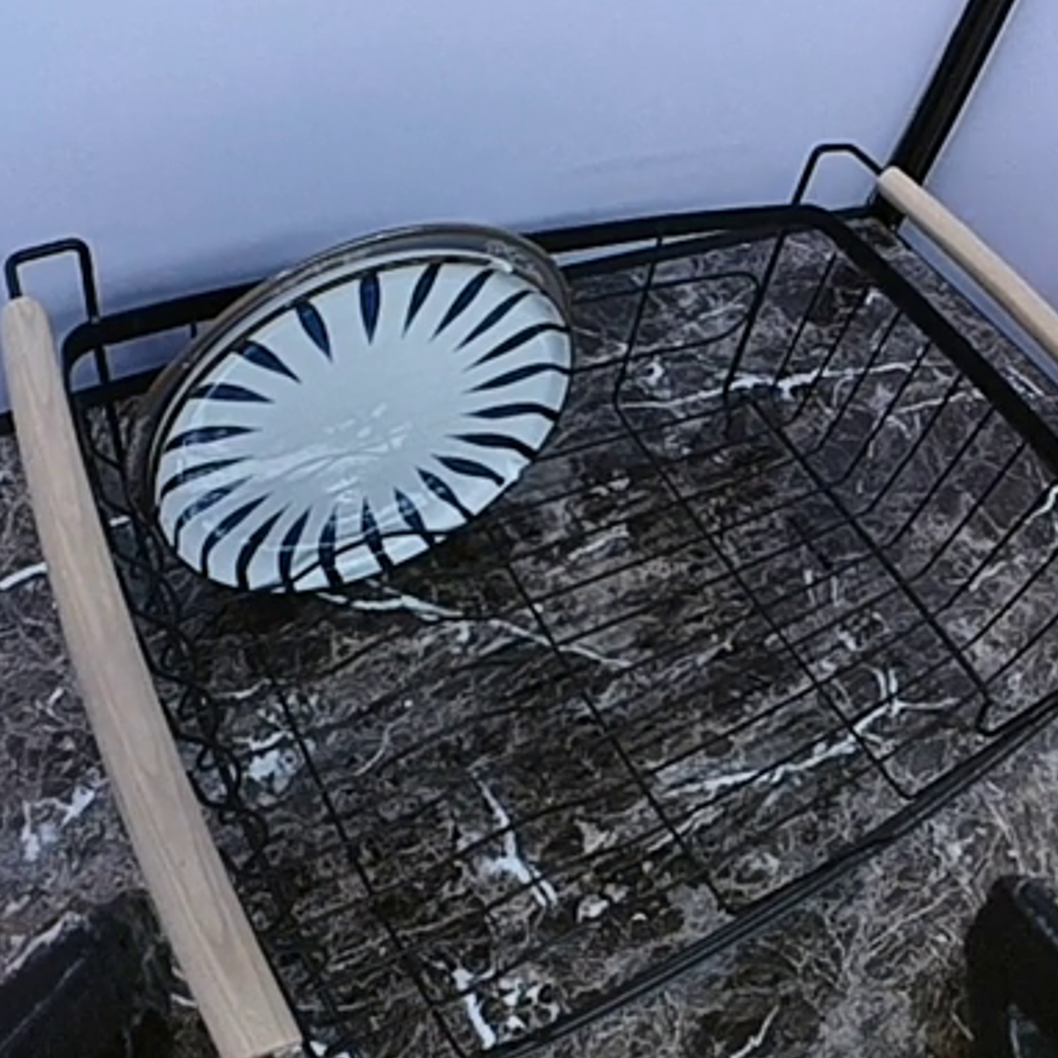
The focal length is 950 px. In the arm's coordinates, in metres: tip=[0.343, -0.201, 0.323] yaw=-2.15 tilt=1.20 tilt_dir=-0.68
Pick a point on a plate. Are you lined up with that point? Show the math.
Plate: pixel (366, 400)
Going straight down, the gripper lands: below the image
Error right in the image ≈ -0.040 m
Error up in the image ≈ 0.270 m
Image right, in the arm's axes = (cos(yaw), sin(yaw)) = (cos(-2.15), sin(-2.15)) = (-0.547, -0.837)
Image up, in the arm's axes = (-sin(yaw), cos(yaw)) = (0.837, -0.547)
Move = error right × image right + error up × image up = -0.040 × (-0.547, -0.837) + 0.270 × (0.837, -0.547) = (0.248, -0.114) m
New position = tip + move = (0.343, -0.201) + (0.248, -0.114) = (0.591, -0.315) m
Distance to move = √(0.248² + (-0.114)²) = 0.273 m
Lined up (within 0.02 m)? 0.273 ≥ 0.02, so no
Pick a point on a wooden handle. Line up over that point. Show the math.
Wooden handle: pixel (250, 1023)
Going straight down, the gripper lands: below the image
Error right in the image ≈ -0.041 m
Error up in the image ≈ 0.004 m
Image right, in the arm's axes = (cos(yaw), sin(yaw)) = (cos(-2.15), sin(-2.15)) = (-0.547, -0.837)
Image up, in the arm's axes = (-sin(yaw), cos(yaw)) = (0.837, -0.547)
Move = error right × image right + error up × image up = -0.041 × (-0.547, -0.837) + 0.004 × (0.837, -0.547) = (0.026, 0.032) m
New position = tip + move = (0.343, -0.201) + (0.026, 0.032) = (0.369, -0.169) m
Distance to move = √(0.026² + 0.032²) = 0.041 m
Lined up to begin with (within 0.02 m)? 0.041 ≥ 0.02, so no
